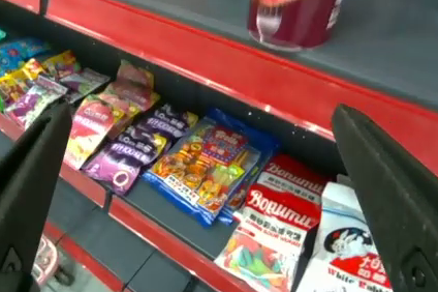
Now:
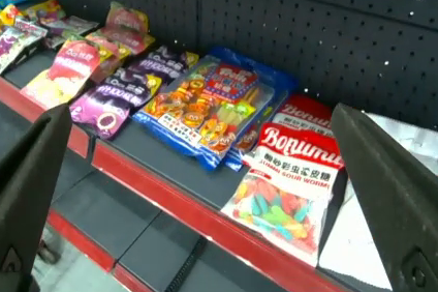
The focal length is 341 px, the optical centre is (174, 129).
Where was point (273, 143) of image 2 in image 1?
[257, 204]
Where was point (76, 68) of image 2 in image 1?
[94, 128]
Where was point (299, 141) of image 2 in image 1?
[277, 204]
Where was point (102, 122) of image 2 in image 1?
[117, 180]
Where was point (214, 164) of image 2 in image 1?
[209, 221]
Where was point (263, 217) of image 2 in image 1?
[248, 268]
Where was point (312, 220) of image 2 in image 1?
[285, 271]
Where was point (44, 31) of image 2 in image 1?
[64, 89]
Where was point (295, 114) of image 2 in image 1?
[278, 173]
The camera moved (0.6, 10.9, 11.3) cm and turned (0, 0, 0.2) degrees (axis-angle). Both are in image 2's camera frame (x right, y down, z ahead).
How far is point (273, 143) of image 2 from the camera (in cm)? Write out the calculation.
In image 1: (257, 204)
Lens distortion: small
Corrected for the turn = (257, 204) rotated by (0, 0, -0.2) degrees = (257, 204)
Parallax in y = 204 - 143 = 61 px
Pixels from centre = 204 - 129 = 75 px
Depth = (focal length * move down - pixels from centre * move ahead) / parallax = (341 * 10.9 - 75 * 11.3) / 61 = (3716.9 - 847.5) / 61 = 2869.4 / 61 = 47.0 cm
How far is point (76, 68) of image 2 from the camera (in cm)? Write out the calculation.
In image 1: (94, 128)
Lens distortion: small
Corrected for the turn = (94, 128) rotated by (0, 0, -0.2) degrees = (94, 128)
Parallax in y = 128 - 68 = 60 px
Pixels from centre = 128 - 129 = -1 px
Depth = (focal length * move down - pixels from centre * move ahead) / parallax = (341 * 10.9 - (-1) * 11.3) / 60 = (3716.9 - (-11.3)) / 60 = 3728.2 / 60 = 62.1 cm
